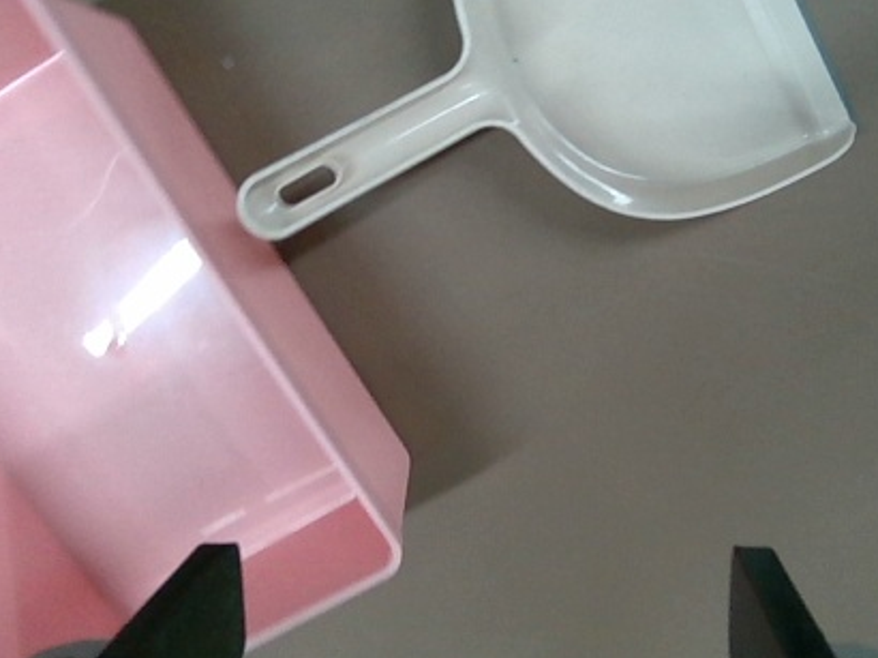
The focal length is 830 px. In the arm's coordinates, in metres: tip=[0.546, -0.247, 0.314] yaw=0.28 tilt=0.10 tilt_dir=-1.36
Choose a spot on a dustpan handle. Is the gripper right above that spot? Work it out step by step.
Dustpan handle: at (362, 155)
Going straight down, the gripper lands at: (523, 288)
Offset right in the image ≈ -0.082 m
Offset up in the image ≈ 0.078 m
Image right, in the arm's axes = (cos(yaw), sin(yaw)) = (cos(0.28), sin(0.28)) = (0.961, 0.276)
Image up, in the arm's axes = (-sin(yaw), cos(yaw)) = (-0.276, 0.961)
Move = offset right × image right + offset up × image up = -0.082 × (0.961, 0.276) + 0.078 × (-0.276, 0.961) = (-0.100, 0.052) m
Target = tip + move = (0.546, -0.247) + (-0.100, 0.052) = (0.446, -0.195) m
Distance to move = √((-0.100)² + 0.052²) = 0.113 m
Lined up (within 0.02 m)? 0.113 ≥ 0.02, so no
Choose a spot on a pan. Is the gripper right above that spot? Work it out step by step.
Pan: at (643, 48)
Going straight down, the gripper lands at: (523, 288)
Offset right in the image ≈ 0.068 m
Offset up in the image ≈ 0.131 m
Image right, in the arm's axes = (cos(yaw), sin(yaw)) = (cos(0.28), sin(0.28)) = (0.961, 0.276)
Image up, in the arm's axes = (-sin(yaw), cos(yaw)) = (-0.276, 0.961)
Move = offset right × image right + offset up × image up = 0.068 × (0.961, 0.276) + 0.131 × (-0.276, 0.961) = (0.029, 0.145) m
Target = tip + move = (0.546, -0.247) + (0.029, 0.145) = (0.575, -0.102) m
Distance to move = √(0.029² + 0.145²) = 0.148 m
Lined up (within 0.02 m)? 0.148 ≥ 0.02, so no
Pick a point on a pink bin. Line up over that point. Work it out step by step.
Pink bin: at (99, 384)
Going straight down, the gripper lands at: (523, 288)
Offset right in the image ≈ -0.251 m
Offset up in the image ≈ -0.053 m
Image right, in the arm's axes = (cos(yaw), sin(yaw)) = (cos(0.28), sin(0.28)) = (0.961, 0.276)
Image up, in the arm's axes = (-sin(yaw), cos(yaw)) = (-0.276, 0.961)
Move = offset right × image right + offset up × image up = -0.251 × (0.961, 0.276) + (-0.053) × (-0.276, 0.961) = (-0.227, -0.120) m
Target = tip + move = (0.546, -0.247) + (-0.227, -0.120) = (0.319, -0.367) m
Distance to move = √((-0.227)² + (-0.120)²) = 0.257 m
Lined up to begin with (within 0.02 m)? 0.257 ≥ 0.02, so no
